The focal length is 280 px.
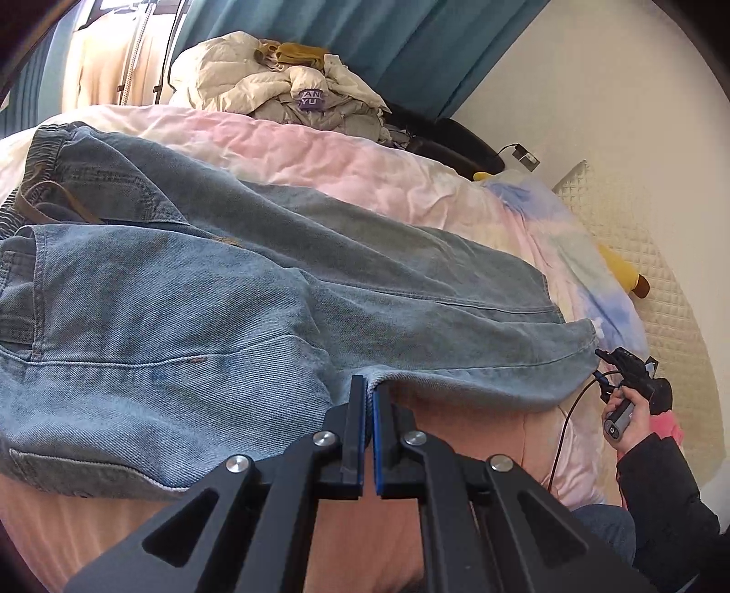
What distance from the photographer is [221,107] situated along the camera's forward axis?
23.61 inches

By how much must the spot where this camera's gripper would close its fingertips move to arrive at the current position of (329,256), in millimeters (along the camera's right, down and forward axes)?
(-36, -92, 156)

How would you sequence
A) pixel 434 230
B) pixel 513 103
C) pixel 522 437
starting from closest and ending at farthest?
pixel 522 437, pixel 434 230, pixel 513 103

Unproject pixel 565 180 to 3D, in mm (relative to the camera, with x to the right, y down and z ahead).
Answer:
(966, -631, 982)

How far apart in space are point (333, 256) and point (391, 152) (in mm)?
411

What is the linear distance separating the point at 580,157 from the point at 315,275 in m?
1.508

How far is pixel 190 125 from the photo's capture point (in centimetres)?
28.7

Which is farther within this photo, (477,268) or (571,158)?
(571,158)

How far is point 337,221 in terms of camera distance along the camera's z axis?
0.325 m

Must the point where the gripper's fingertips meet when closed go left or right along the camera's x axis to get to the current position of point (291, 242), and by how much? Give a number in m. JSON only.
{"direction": "left", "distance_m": 0.073}

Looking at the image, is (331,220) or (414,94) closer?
(331,220)

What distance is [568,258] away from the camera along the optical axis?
742 mm

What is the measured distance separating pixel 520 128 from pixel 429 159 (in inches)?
44.10

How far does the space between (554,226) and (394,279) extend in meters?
0.832

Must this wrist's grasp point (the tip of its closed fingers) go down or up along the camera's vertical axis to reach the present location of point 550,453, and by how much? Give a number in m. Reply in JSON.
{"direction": "down", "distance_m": 0.163}

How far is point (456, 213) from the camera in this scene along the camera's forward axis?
57.5cm

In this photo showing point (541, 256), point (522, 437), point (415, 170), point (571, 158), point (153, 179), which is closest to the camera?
point (153, 179)

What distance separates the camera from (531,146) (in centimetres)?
116.0

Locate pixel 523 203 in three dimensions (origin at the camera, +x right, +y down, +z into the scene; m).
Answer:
(0.603, -0.409, 0.883)

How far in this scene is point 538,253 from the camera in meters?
0.733

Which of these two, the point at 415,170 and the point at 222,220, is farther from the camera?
the point at 415,170

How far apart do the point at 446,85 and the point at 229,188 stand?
1.816 metres

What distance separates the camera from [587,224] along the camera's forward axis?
0.930 metres

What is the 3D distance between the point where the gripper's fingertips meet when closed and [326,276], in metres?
0.173

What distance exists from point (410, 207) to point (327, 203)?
0.204 m

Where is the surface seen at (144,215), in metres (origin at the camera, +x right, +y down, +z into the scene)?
(-0.183, -0.080, 0.169)

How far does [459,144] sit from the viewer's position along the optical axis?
1420 millimetres
